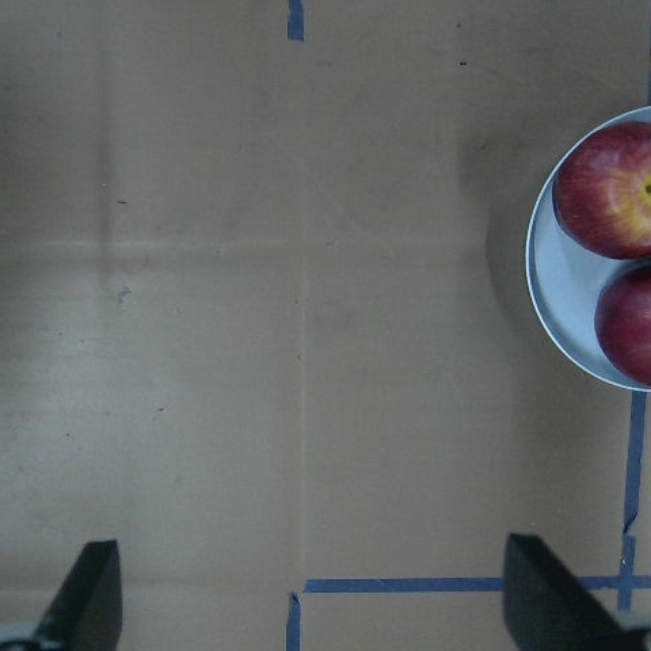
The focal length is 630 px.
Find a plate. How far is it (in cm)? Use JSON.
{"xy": [567, 277], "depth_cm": 41.4}
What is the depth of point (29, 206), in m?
0.416
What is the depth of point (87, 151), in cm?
41.2
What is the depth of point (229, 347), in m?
0.428
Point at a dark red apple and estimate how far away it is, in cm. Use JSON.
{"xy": [621, 190], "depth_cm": 35.0}
